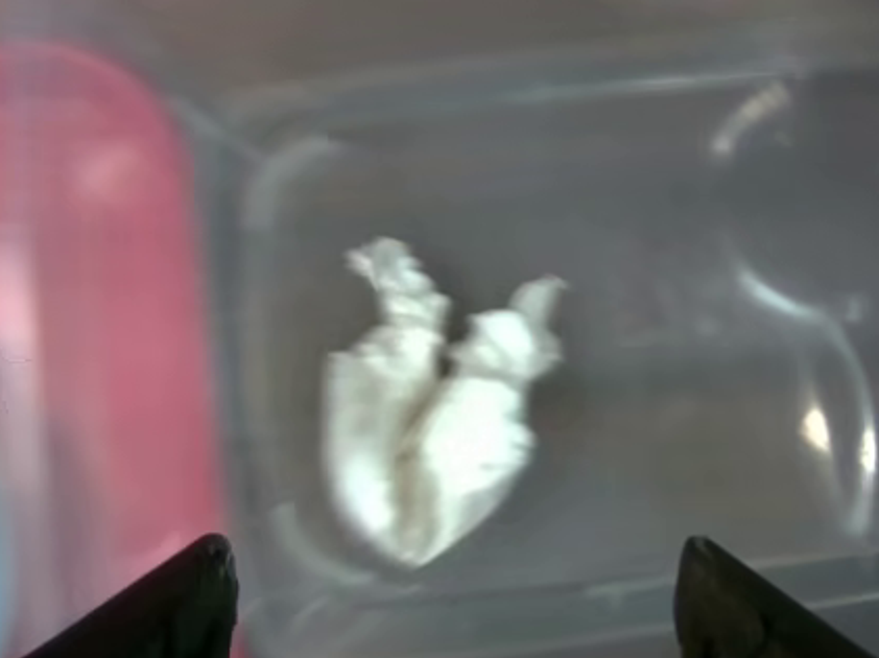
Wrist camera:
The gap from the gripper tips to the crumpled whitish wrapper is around 116mm.
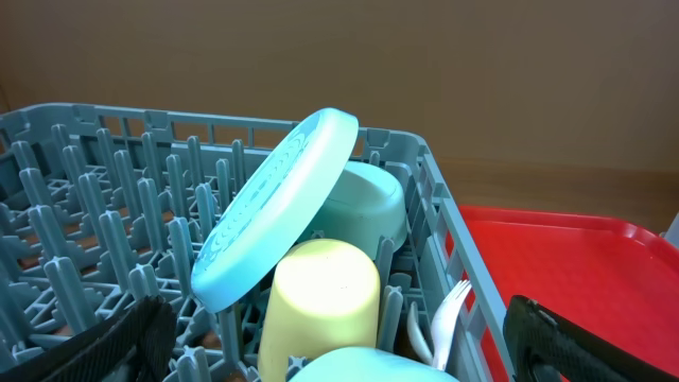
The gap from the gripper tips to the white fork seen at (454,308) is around 156mm.
